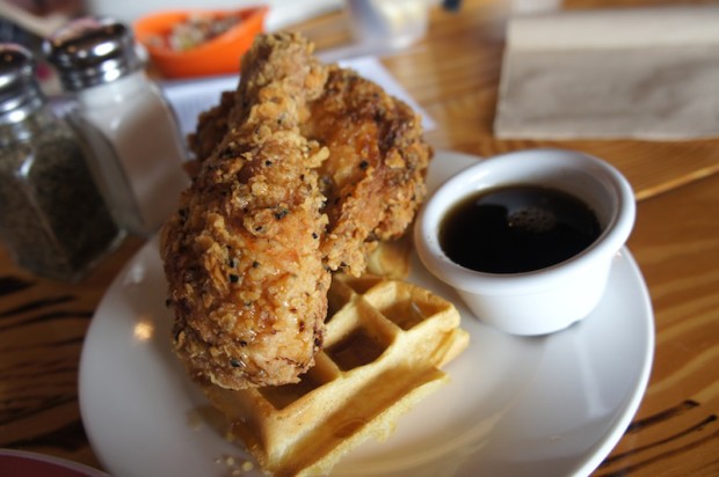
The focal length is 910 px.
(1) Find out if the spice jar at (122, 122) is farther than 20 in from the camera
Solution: Nope
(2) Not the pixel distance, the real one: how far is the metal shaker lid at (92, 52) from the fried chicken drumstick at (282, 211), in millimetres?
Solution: 149 mm
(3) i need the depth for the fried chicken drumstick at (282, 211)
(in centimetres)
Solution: 30.3 cm
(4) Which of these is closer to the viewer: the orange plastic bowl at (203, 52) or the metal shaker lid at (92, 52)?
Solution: The metal shaker lid
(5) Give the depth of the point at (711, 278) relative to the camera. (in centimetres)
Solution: 36.0 cm
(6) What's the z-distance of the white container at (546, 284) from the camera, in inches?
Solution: 12.3 in
